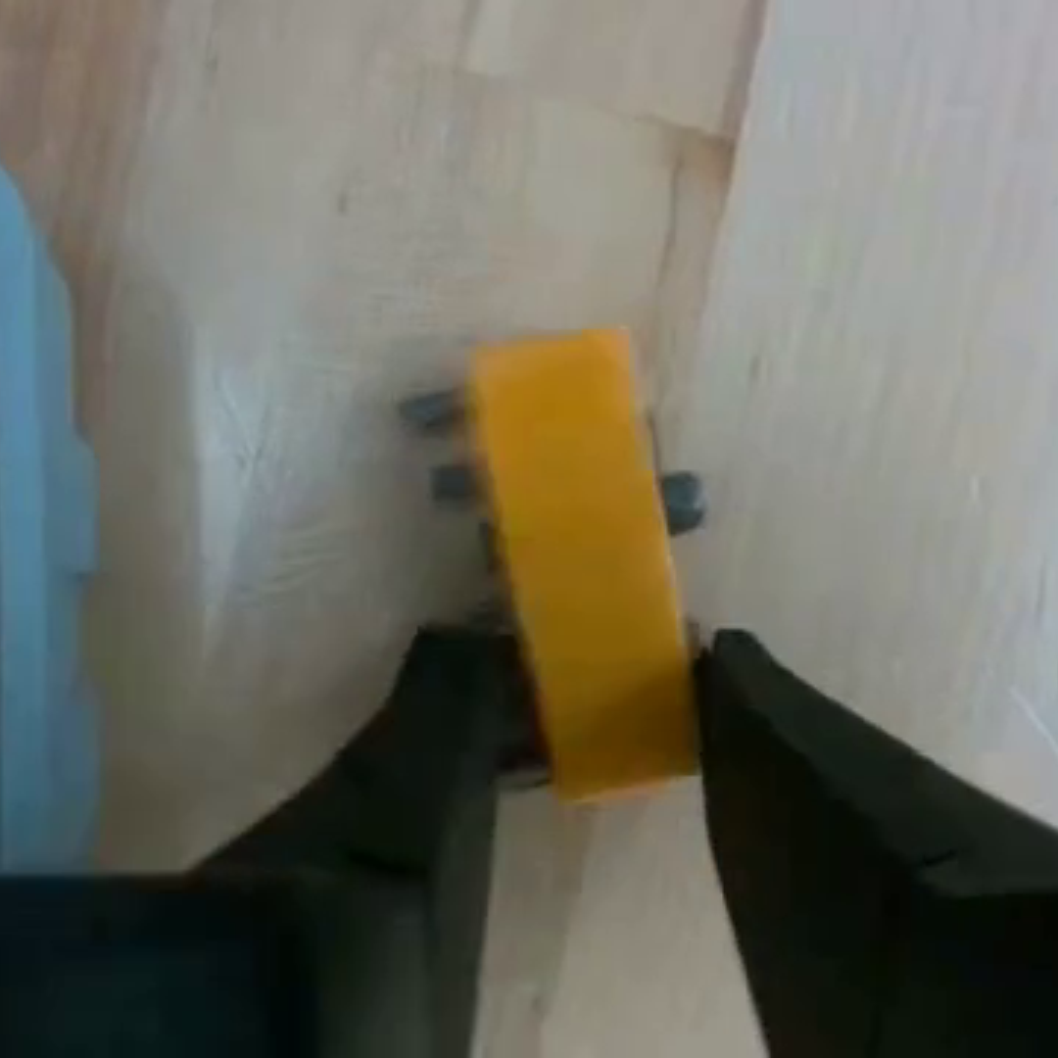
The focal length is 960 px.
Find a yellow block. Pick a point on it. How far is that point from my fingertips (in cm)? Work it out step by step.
Where the fingertips would meet: pixel (627, 693), depth: about 10.9 cm
Yellow block: pixel (565, 456), depth: about 9.7 cm
Forward = object depth - fingertip depth = 9.7 - 10.9 = -1.2 cm
Right of the fingertips: about -0.7 cm
Down from the fingertips: about -2.6 cm
Total distance = sqrt(forward^2 + right^2 + down^2) = sqrt((-1.2)^2 + (-0.7)^2 + (-2.6)^2) = 2.9 cm
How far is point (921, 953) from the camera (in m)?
0.058
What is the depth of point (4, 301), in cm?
8.3
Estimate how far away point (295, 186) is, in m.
0.107
